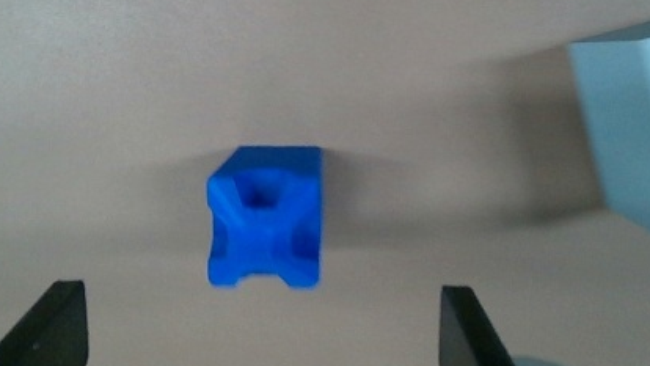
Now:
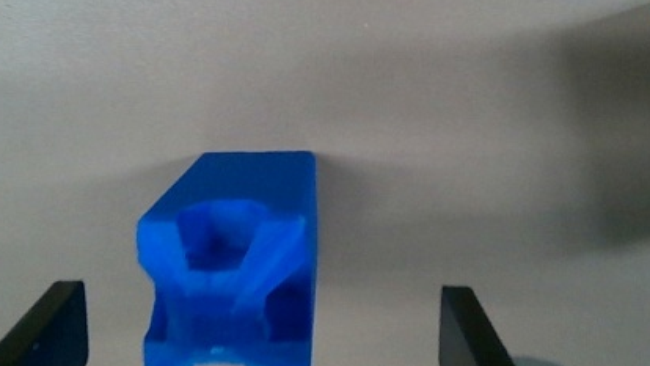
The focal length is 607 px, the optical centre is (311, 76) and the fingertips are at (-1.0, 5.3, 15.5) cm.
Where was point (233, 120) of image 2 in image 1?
[261, 122]
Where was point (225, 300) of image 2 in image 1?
[265, 231]
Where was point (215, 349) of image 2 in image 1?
[258, 264]
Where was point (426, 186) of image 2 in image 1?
[402, 173]
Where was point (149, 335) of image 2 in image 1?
[213, 254]
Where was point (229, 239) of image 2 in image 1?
[265, 194]
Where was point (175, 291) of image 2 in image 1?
[232, 224]
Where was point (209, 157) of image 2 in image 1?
[244, 148]
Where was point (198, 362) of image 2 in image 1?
[246, 272]
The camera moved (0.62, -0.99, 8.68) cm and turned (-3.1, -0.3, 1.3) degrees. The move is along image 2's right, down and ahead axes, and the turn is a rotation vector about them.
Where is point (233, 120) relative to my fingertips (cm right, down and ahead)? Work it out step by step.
Same point in image 1: (261, 122)
Lens distortion: small
With the camera's turn undone = (261, 122) rotated by (3.1, 0.3, -1.3) degrees = (265, 90)
Disparity in x = 265 − 233 = 32 px
Pixels from centre = 265 − 311 = -46 px
Depth = (focal length × move right − pixels from centre × move ahead) ÷ disparity = (607 × 0.62 − (-46) × 8.68) ÷ 32 = (376.34 − (-399.28)) ÷ 32 = 775.62 ÷ 32 = 24.2 cm
Right of the camera = (x − centre x) × depth ÷ focal length = (233 − 311) × 24.2 ÷ 607 = -3.1 cm
Down from the camera = (y − centre y) × depth ÷ focal length = (120 − 76) × 24.2 ÷ 607 = 1.8 cm
From the fingertips = (right, down, depth) − fingertips = (-3.1, 1.8, 24.2) − (-1.0, 5.3, 15.5) = (-2.1, -3.5, 8.7) cm
Would closing now pinch that exact spot? no
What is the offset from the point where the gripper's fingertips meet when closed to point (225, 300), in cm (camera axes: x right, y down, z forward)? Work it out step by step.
Same point in image 1: (265, 231)
Lens distortion: small
With the camera's turn undone = (265, 231) rotated by (3.1, 0.3, -1.3) degrees = (272, 197)
Disparity in y = 197 − 300 = -103 px
Pixels from centre = 197 − 76 = 121 px
Depth = (focal length × move down − pixels from centre × move ahead) ÷ disparity = (607 × (-0.99) − 121 × 8.68) ÷ (-103) = (-600.93 − 1050.28) ÷ (-103) = -1651.21 ÷ (-103) = 16.0 cm
Right of the camera = (x − centre x) × depth ÷ focal length = (225 − 311) × 16.0 ÷ 607 = -2.3 cm
Down from the camera = (y − centre y) × depth ÷ focal length = (300 − 76) × 16.0 ÷ 607 = 5.9 cm
From the fingertips = (right, down, depth) − fingertips = (-2.3, 5.9, 16.0) − (-1.0, 5.3, 15.5) = (-1.3, 0.6, 0.5) cm
Would closing now pinch that exact spot? yes
